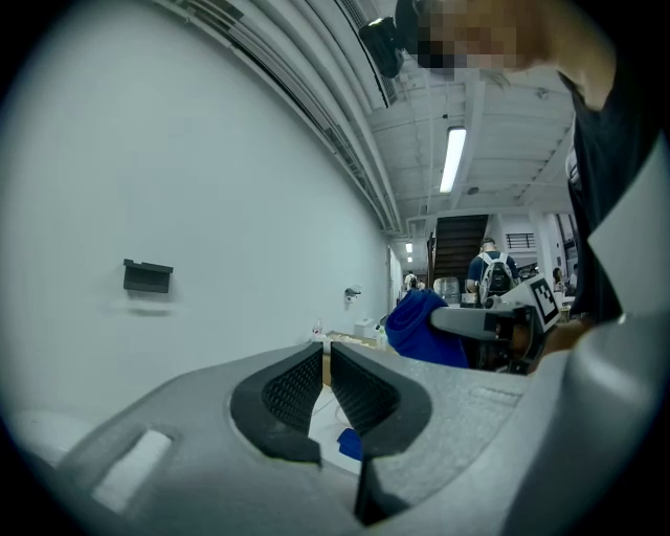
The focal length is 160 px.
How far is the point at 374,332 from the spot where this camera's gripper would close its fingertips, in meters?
1.729

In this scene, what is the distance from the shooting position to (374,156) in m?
1.536

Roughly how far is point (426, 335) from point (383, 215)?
11.016ft

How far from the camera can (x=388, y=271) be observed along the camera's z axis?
4.227m

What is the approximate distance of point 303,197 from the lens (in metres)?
1.193

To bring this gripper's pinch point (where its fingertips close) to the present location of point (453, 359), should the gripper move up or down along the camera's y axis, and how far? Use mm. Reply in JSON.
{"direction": "down", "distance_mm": 46}

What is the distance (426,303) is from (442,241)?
4.393 meters

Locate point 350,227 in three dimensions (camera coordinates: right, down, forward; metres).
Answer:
(0.258, -0.489, 2.020)

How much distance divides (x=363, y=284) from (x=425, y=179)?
6.672ft

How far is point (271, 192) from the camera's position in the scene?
0.914 metres

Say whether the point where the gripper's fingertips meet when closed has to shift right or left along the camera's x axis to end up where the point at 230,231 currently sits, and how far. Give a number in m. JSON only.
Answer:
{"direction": "left", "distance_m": 0.493}

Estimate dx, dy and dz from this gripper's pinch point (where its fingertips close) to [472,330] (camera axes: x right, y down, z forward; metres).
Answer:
(0.128, 0.009, 0.005)

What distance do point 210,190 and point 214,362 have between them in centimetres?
79.8

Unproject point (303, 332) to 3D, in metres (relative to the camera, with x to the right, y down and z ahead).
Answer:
(-0.204, 0.506, 1.120)

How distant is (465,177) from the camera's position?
1710 mm

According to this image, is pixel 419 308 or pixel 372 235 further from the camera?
pixel 372 235

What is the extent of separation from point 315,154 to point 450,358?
1.739m

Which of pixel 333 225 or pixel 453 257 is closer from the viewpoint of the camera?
pixel 333 225

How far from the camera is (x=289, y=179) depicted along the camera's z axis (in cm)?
105.5

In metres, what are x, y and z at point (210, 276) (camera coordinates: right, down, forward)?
(-0.526, 0.053, 0.599)

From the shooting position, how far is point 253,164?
0.786m

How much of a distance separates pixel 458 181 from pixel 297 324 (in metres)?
2.947

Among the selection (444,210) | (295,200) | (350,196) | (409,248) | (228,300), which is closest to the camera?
(228,300)

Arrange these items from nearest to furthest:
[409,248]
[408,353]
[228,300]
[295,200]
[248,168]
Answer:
[408,353]
[228,300]
[248,168]
[295,200]
[409,248]

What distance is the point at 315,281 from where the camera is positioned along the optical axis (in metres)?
1.289

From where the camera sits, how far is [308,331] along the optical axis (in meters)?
1.172

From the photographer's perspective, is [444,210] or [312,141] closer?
[312,141]
